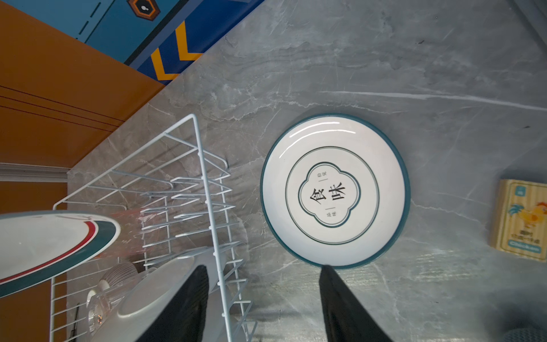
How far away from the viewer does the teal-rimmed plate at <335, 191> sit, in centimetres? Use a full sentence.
In camera coordinates, the teal-rimmed plate at <335, 191> has a depth of 24 cm.
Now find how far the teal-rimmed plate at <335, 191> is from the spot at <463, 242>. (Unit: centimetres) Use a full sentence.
Between the spot at <463, 242> and the teal-rimmed plate at <335, 191>, the distance is 13 cm.
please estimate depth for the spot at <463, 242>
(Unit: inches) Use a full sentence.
The z-distance from the camera to the spot at <463, 242> is 7 in.
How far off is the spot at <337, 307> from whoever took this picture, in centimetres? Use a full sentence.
The camera is separated from the spot at <337, 307> by 8 cm.
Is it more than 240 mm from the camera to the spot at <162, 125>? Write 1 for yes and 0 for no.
1
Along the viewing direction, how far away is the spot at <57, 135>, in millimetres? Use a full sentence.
The estimated depth of the spot at <57, 135> from the camera is 556 mm.
